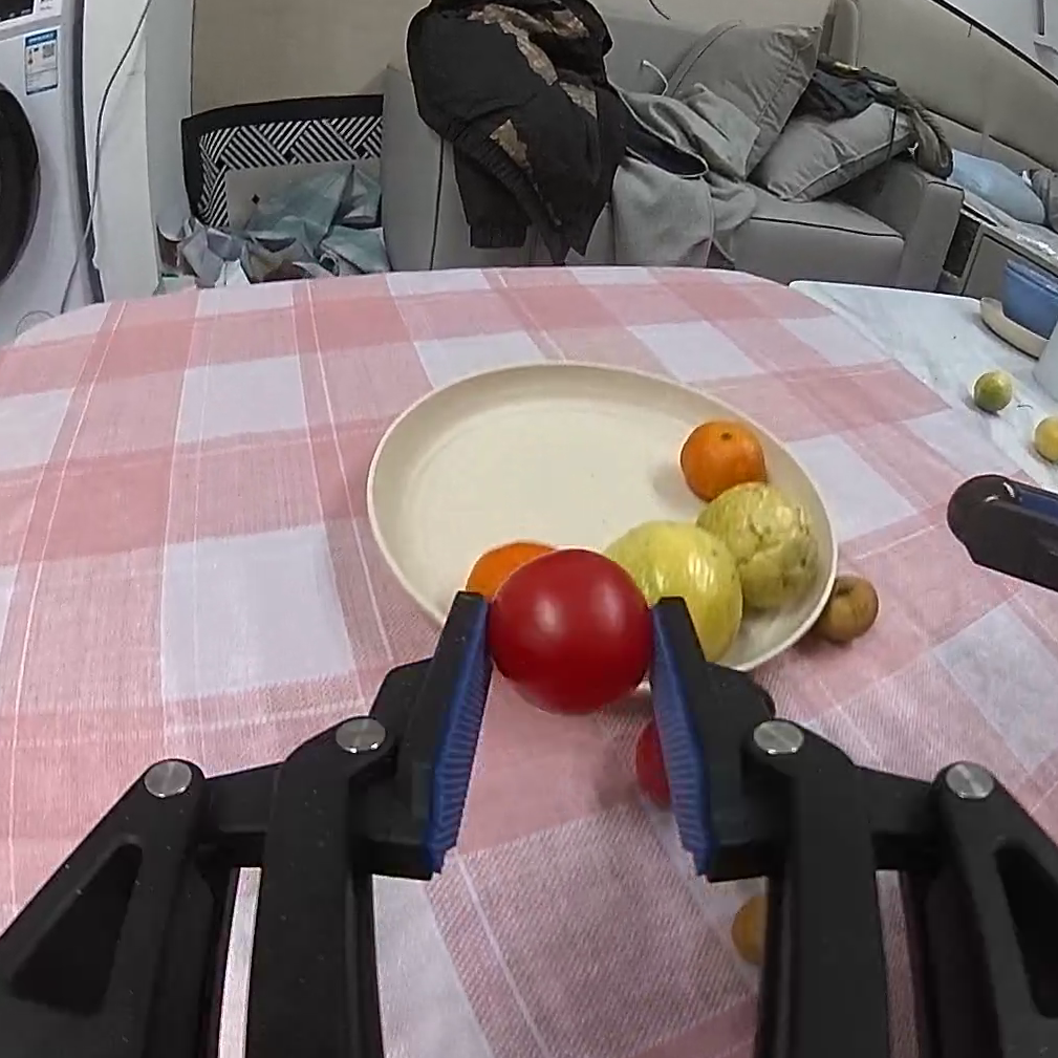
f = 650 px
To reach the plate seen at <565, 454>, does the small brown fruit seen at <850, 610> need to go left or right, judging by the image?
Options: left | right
left
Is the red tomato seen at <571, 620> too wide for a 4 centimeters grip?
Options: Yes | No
No
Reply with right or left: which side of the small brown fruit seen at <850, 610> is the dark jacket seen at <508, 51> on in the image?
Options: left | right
left
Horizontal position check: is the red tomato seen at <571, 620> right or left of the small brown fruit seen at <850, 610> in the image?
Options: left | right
left
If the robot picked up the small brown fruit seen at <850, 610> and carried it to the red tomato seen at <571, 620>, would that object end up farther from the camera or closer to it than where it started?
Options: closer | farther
closer
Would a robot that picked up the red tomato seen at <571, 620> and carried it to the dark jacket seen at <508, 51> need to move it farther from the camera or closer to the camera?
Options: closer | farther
farther
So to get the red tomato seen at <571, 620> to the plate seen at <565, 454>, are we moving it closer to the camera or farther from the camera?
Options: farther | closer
farther
